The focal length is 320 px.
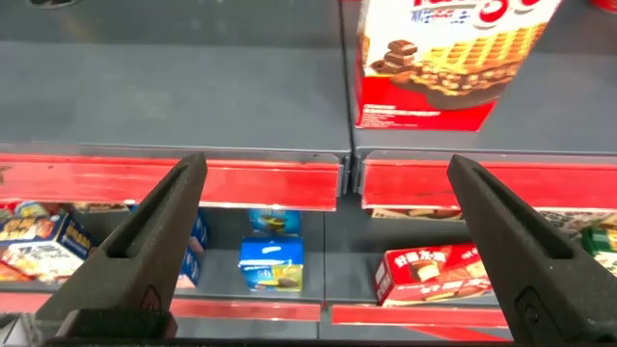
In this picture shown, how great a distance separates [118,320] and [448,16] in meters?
0.196

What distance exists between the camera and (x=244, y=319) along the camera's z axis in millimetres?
580

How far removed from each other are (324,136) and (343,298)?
40.2 centimetres

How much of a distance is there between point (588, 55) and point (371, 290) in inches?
17.33

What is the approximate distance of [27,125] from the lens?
0.795 feet

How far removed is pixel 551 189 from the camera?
0.227m

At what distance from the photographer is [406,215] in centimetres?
62.8

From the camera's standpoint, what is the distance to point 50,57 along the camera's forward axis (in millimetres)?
300

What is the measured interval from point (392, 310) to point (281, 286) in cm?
19.9

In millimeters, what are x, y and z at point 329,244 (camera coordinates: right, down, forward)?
(42, 140, 609)

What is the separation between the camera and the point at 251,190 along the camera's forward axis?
0.236m

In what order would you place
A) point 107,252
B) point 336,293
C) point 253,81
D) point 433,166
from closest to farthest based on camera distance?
point 107,252
point 433,166
point 253,81
point 336,293

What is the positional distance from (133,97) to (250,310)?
429mm

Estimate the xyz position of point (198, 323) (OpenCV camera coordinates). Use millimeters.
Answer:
(-207, 286, 591)

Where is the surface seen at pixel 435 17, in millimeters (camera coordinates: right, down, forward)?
(70, -85, 172)

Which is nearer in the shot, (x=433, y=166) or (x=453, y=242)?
(x=433, y=166)

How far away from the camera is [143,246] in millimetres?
79

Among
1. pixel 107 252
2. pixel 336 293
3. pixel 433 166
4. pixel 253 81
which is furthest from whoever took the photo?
pixel 336 293

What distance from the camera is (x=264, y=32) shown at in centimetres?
32.4

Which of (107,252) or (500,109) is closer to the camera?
(107,252)

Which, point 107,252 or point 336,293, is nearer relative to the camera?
point 107,252

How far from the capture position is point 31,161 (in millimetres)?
230

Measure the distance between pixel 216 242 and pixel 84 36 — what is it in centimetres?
40.1
